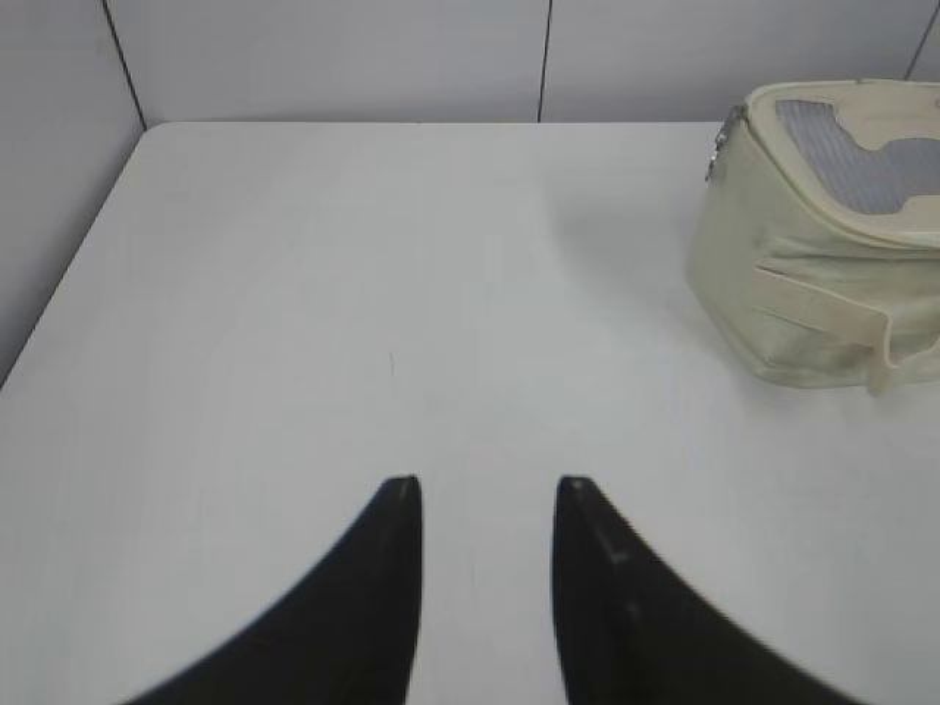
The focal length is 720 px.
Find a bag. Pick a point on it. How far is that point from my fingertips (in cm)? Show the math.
Where the fingertips would meet: at (486, 526), depth ≈ 12.0 cm
Bag: at (823, 279), depth ≈ 33.0 cm
Forward = object depth - fingertip depth = 33.0 - 12.0 = 21.0 cm
Right of the fingertips ≈ 15.7 cm
Down from the fingertips ≈ -5.6 cm
Total distance = √(forward² + right² + down²) = √(21.0² + 15.7² + (-5.6)²) = 26.8 cm
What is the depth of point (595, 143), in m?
0.556
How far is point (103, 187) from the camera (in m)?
0.517
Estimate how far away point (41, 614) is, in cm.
29.0
